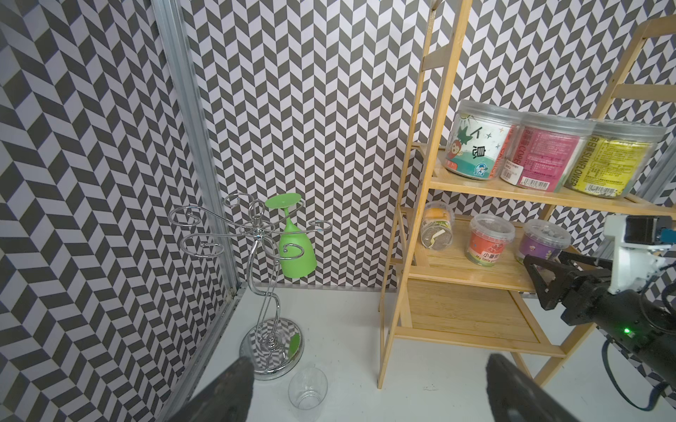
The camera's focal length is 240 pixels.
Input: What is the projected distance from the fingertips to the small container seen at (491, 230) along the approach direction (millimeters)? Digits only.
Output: 281
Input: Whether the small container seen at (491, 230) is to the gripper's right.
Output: yep
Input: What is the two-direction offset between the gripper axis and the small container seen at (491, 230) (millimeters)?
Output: right by 218 / down by 93
